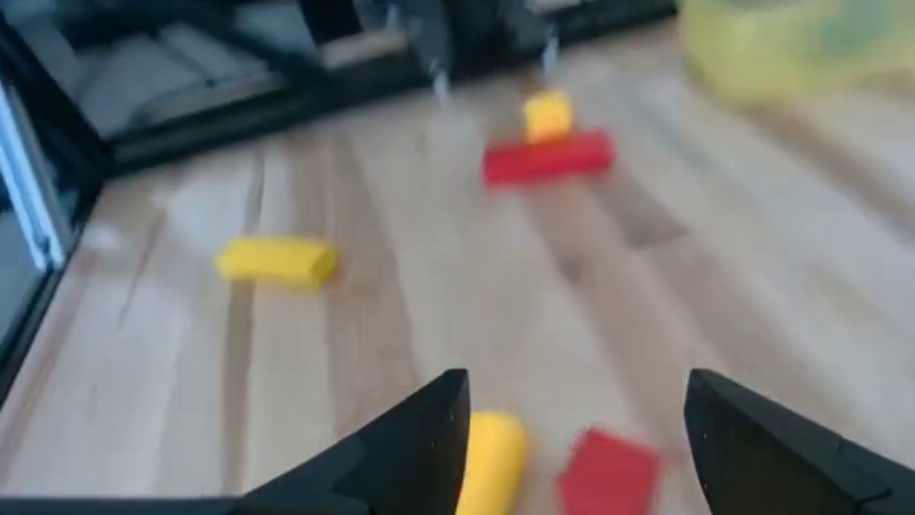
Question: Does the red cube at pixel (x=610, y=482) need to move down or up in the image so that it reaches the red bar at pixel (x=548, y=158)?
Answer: up

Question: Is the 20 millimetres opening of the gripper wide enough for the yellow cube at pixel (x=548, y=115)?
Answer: no

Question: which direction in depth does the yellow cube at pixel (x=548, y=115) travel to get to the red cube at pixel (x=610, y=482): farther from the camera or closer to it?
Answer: closer

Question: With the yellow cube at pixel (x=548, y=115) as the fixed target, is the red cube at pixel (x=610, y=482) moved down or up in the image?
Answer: up

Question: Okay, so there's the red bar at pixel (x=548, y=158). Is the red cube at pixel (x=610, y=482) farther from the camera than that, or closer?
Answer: closer

